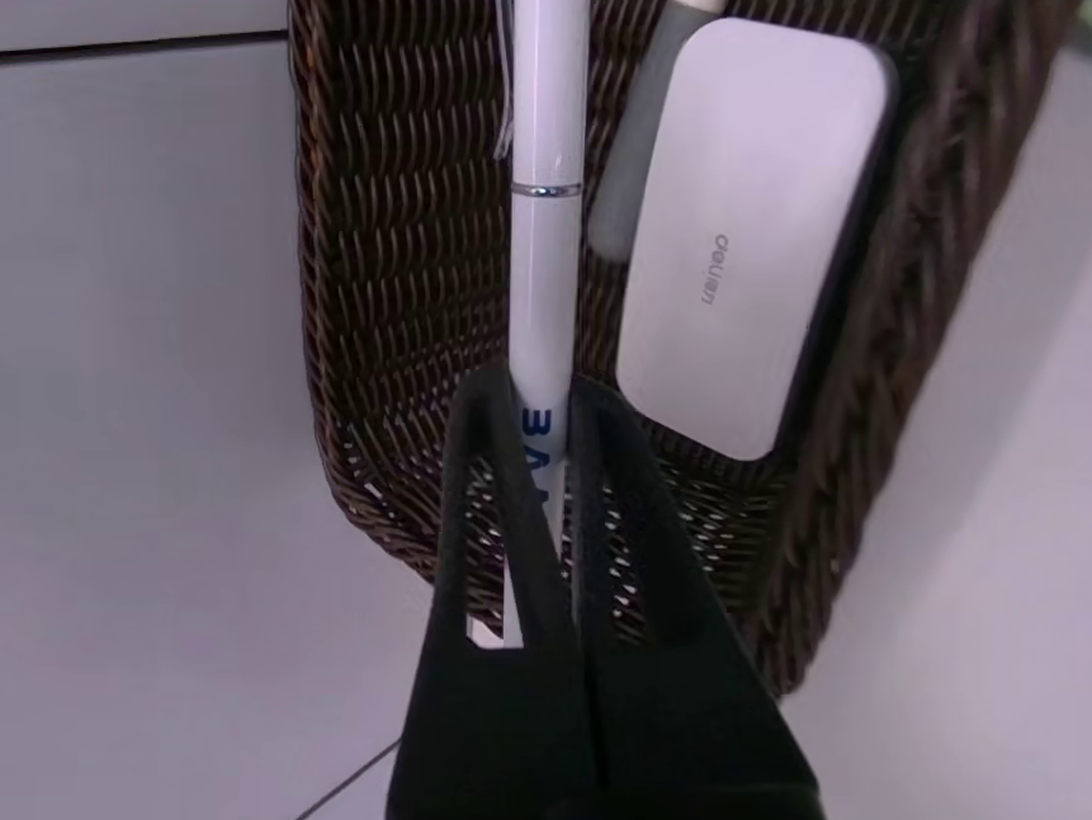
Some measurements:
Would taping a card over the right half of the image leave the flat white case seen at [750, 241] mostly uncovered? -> No
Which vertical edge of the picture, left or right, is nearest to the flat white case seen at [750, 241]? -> Right
